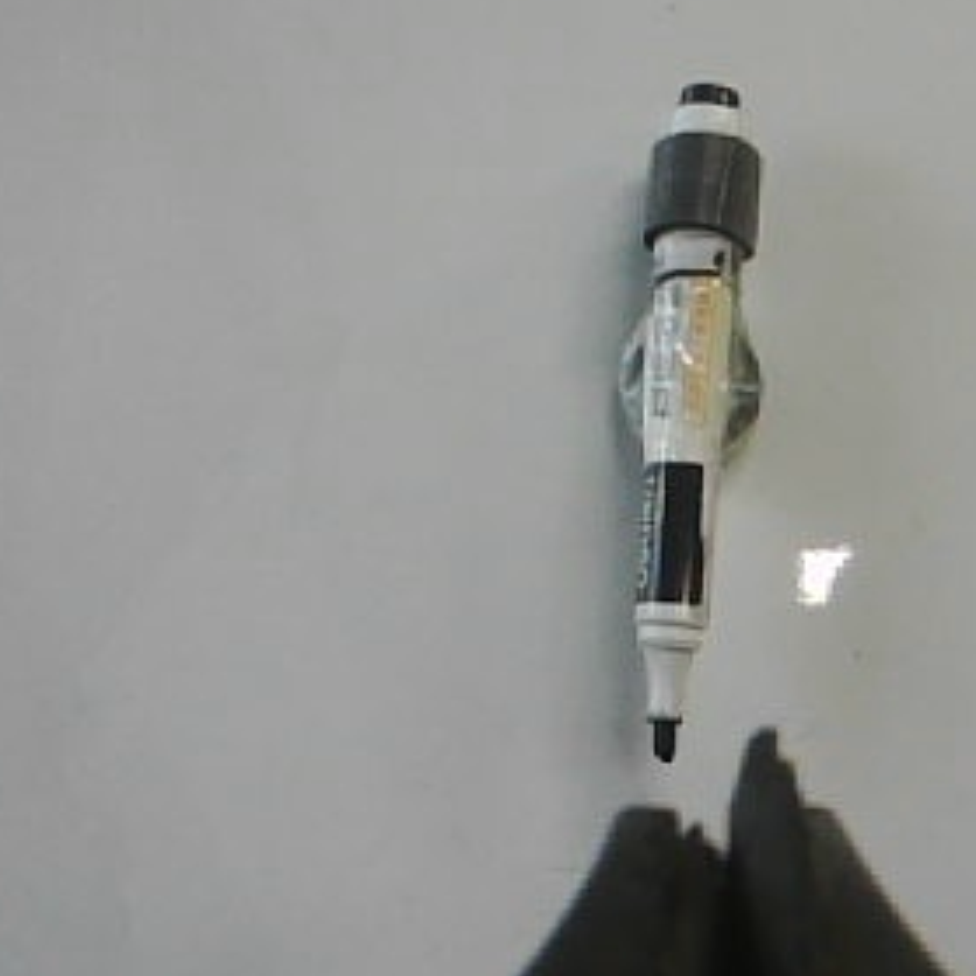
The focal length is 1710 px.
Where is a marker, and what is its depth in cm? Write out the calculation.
Position in the image: (704, 194)
Endpoints: (691, 670), (700, 86)
Span in pixels = √((700 - 691)² + (670 - 86)²) = 584 px
True span ≈ 11.9 cm
Depth = focal length × true span / span in pixels = 1710 × 11.9 / 584 = 34.8 cm
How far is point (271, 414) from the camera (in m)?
0.366
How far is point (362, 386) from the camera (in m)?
0.367
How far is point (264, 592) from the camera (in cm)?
36.0
